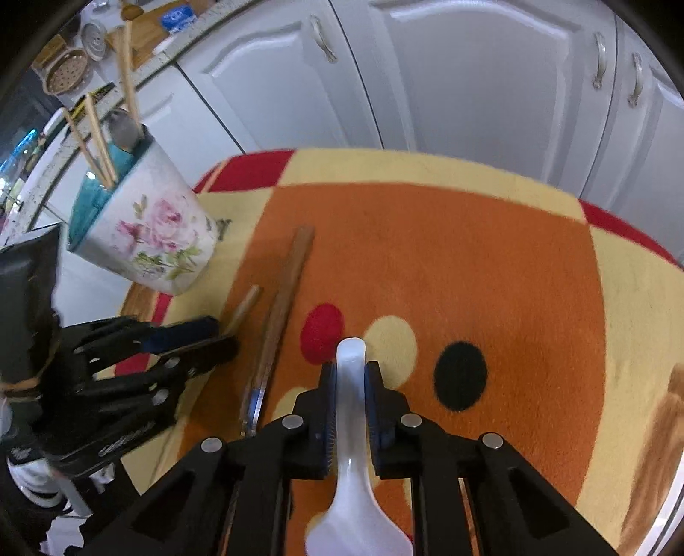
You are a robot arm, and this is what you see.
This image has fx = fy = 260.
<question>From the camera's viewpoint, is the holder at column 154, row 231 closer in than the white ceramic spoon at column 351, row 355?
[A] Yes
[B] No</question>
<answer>[B]</answer>
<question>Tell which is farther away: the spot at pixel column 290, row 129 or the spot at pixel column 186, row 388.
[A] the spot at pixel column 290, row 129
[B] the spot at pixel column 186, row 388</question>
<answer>[A]</answer>
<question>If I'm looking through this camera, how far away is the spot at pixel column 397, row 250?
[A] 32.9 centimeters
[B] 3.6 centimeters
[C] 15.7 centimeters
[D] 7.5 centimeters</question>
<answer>[C]</answer>
